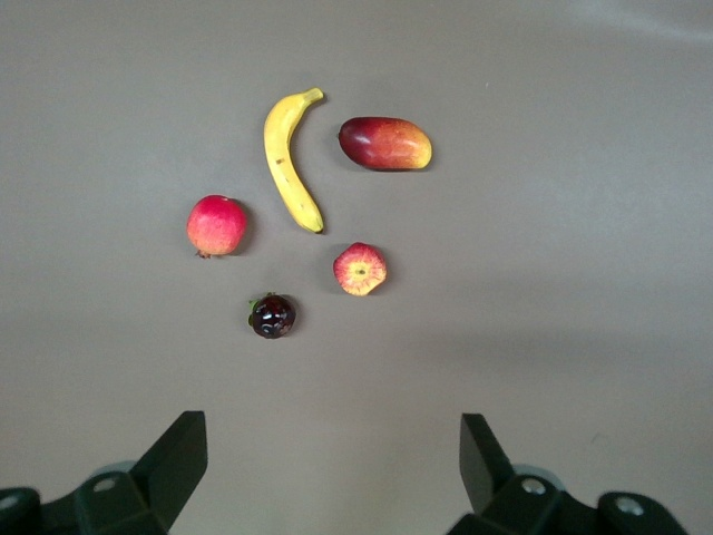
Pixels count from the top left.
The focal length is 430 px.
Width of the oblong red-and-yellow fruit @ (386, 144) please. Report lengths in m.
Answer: About 0.065 m
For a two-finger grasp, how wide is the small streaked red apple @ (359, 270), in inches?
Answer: About 2.6 in
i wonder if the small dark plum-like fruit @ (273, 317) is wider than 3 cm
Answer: Yes
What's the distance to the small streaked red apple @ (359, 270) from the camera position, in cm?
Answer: About 55.4 cm
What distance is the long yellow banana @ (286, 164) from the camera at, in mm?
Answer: About 570 mm
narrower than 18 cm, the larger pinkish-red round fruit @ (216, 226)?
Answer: Yes
